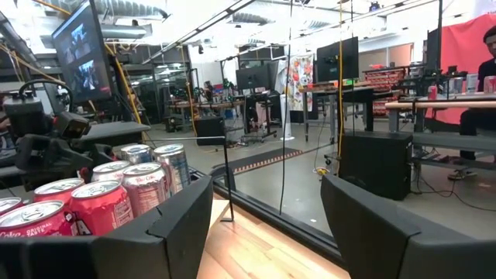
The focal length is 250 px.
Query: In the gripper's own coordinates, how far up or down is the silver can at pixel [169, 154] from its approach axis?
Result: down: 4.4 inches
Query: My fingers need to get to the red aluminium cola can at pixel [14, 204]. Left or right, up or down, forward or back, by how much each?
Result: left: 10.7 inches, down: 4.3 inches, forward: 5.5 inches
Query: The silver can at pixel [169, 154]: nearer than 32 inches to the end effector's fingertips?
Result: yes
